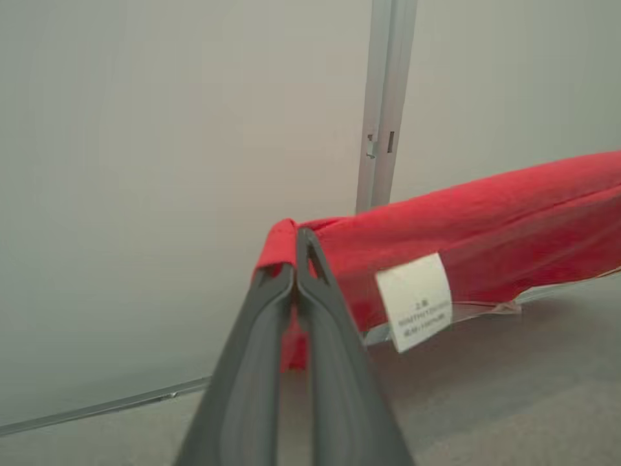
Question: Say whether pixel (354, 122) sits closer to the lens than pixel (561, 406) does.
1) No 2) Yes
Answer: 1

Question: Say whether pixel (359, 153) sits closer to the lens than pixel (264, 86) does.
1) No 2) Yes
Answer: 1

Question: Say whether pixel (74, 114) sits closer to the lens than pixel (272, 191) does.
1) No 2) Yes
Answer: 2

Question: Given 760 mm, is pixel (144, 76) nearer the camera than that?
1) No 2) Yes
Answer: 2

